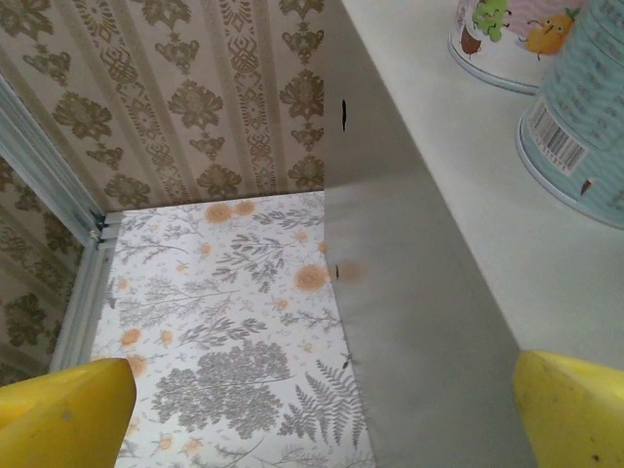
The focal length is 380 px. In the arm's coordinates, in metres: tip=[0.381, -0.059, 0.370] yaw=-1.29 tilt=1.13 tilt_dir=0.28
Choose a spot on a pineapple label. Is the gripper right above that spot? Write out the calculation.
Pineapple label: pixel (508, 41)
Where the gripper would land: below the picture
Offset right in the picture ≈ 0.079 m
Offset up in the picture ≈ 0.125 m
Picture right, in the arm's axes = (cos(yaw), sin(yaw)) = (cos(-1.29), sin(-1.29)) = (0.277, -0.961)
Picture up, in the arm's axes = (-sin(yaw), cos(yaw)) = (0.961, 0.277)
Move = offset right * picture right + offset up * picture up = 0.079 * (0.277, -0.961) + 0.125 * (0.961, 0.277) = (0.142, -0.041) m
Target = tip + move = (0.381, -0.059) + (0.142, -0.041) = (0.523, -0.100) m
Length of the move = sqrt(0.142^2 + (-0.041)^2) = 0.148 m
Lined up (within 0.02 m)? 0.148 >= 0.02, so no
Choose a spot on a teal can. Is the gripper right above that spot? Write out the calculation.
Teal can: pixel (570, 132)
Where the gripper would land: below the picture
Offset right in the picture ≈ 0.079 m
Offset up in the picture ≈ 0.066 m
Picture right, in the arm's axes = (cos(yaw), sin(yaw)) = (cos(-1.29), sin(-1.29)) = (0.277, -0.961)
Picture up, in the arm's axes = (-sin(yaw), cos(yaw)) = (0.961, 0.277)
Move = offset right * picture right + offset up * picture up = 0.079 * (0.277, -0.961) + 0.066 * (0.961, 0.277) = (0.085, -0.058) m
Target = tip + move = (0.381, -0.059) + (0.085, -0.058) = (0.466, -0.117) m
Length of the move = sqrt(0.085^2 + (-0.058)^2) = 0.103 m
Lined up (within 0.02 m)? 0.103 >= 0.02, so no
